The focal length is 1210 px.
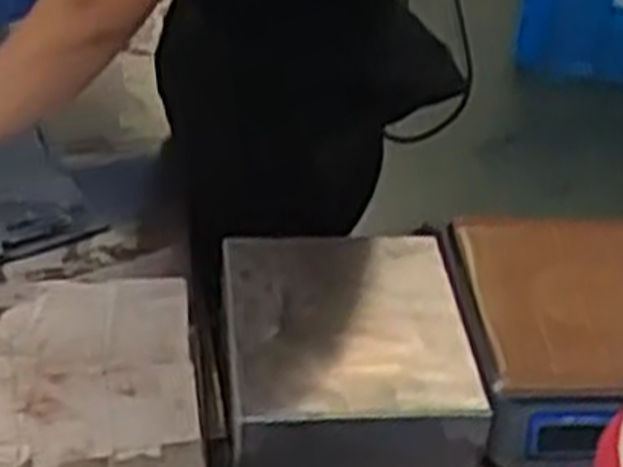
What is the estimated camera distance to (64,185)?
1.289 m

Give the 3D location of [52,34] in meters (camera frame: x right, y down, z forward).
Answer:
(-0.229, -0.176, 1.070)

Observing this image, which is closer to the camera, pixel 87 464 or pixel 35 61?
pixel 87 464

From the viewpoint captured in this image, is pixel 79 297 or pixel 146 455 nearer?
pixel 146 455

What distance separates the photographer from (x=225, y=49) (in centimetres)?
122.7

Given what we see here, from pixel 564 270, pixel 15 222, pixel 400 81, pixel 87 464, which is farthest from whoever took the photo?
pixel 400 81

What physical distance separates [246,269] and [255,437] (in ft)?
0.581

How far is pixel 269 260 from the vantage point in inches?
42.68

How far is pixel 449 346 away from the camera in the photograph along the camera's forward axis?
1047 millimetres

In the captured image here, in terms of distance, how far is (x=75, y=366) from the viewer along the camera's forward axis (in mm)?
1076

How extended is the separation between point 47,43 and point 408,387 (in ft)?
1.429

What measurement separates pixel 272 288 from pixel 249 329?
0.178 feet

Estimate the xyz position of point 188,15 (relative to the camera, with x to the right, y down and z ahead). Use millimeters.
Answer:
(-118, -210, 1170)

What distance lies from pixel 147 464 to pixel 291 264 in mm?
224

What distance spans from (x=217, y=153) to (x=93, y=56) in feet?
0.943

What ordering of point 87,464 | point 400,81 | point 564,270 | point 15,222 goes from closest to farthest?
point 87,464 → point 564,270 → point 15,222 → point 400,81

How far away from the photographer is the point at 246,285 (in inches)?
41.55

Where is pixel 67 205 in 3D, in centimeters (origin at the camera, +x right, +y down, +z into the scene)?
(-25.5, -2.9, 126.2)

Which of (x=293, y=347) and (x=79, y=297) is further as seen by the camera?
(x=79, y=297)

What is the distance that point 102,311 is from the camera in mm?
1141

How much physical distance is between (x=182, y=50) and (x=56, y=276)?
262mm

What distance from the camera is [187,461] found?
984 mm

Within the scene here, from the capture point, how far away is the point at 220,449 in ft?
3.710
